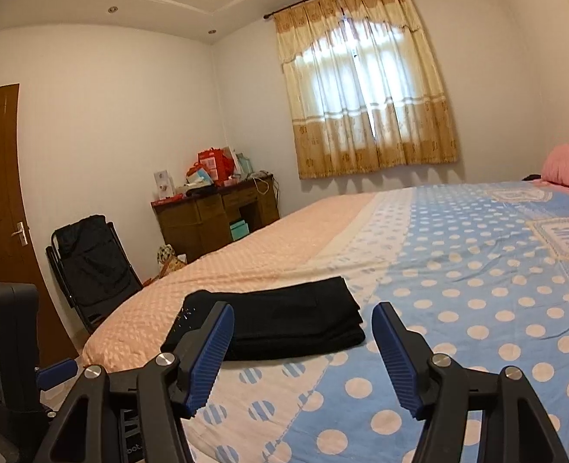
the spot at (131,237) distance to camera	1.97 m
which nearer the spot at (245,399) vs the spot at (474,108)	the spot at (245,399)
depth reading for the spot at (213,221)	2.09 m
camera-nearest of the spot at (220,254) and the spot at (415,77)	the spot at (220,254)
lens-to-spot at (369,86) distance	2.06 m
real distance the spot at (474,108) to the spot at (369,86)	0.97 m
